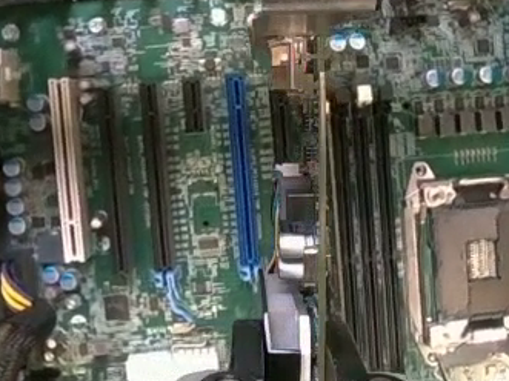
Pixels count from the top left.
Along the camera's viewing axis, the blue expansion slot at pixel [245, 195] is 29 centimetres out.
